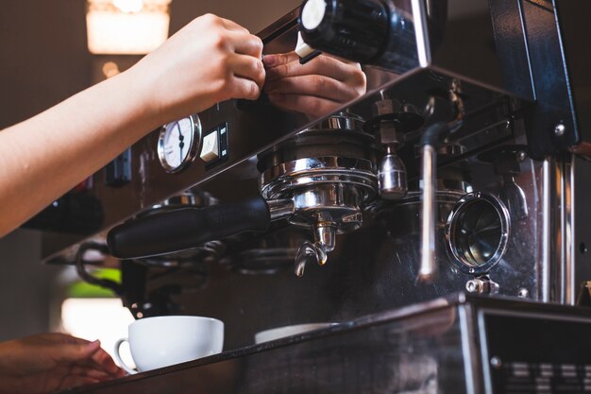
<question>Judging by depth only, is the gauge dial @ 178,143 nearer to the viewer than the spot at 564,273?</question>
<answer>no</answer>
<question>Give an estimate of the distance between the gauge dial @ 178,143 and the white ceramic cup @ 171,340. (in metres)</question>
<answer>It comes to 0.184 metres.</answer>
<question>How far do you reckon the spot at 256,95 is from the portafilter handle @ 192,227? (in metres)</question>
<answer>Looks like 0.122 metres.</answer>
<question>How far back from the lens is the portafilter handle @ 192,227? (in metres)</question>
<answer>That's 1.005 metres.</answer>
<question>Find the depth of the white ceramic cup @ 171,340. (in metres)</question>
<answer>About 1.106 metres.</answer>
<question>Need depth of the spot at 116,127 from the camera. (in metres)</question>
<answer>That's 0.963 metres.</answer>
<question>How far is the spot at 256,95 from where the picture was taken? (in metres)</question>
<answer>0.998 metres or so.</answer>
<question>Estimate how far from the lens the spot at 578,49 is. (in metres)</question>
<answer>Its depth is about 0.951 metres.</answer>
